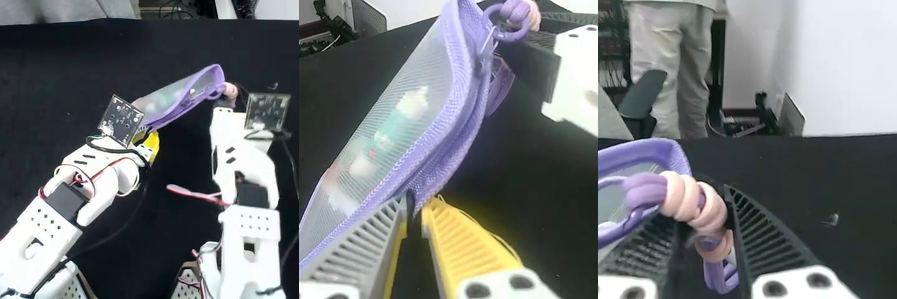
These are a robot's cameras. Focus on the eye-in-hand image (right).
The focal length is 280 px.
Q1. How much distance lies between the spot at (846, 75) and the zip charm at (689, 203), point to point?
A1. 86.9 centimeters

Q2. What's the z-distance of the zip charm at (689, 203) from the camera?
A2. I'd estimate 10.6 centimeters.

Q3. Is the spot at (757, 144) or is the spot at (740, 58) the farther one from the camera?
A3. The spot at (740, 58) is further.

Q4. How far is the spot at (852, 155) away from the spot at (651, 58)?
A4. Best guess: 72.2 centimeters.

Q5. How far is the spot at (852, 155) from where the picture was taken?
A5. Maybe 40.9 centimeters.

